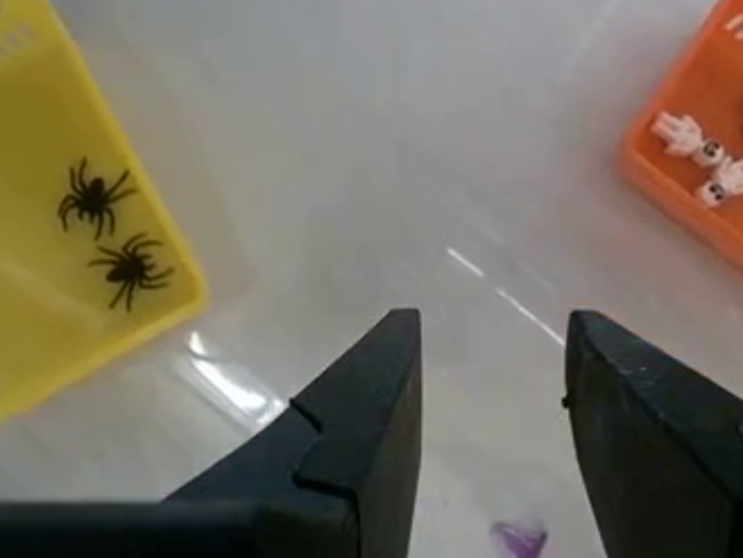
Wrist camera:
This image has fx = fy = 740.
Sorting the image centre and the black toy spider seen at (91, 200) by x descending, which comes first, the object or the centre?
=> The centre.
If a plan requires the black toy spider to be right of the gripper in the camera view, is that requirement met?
=> No.
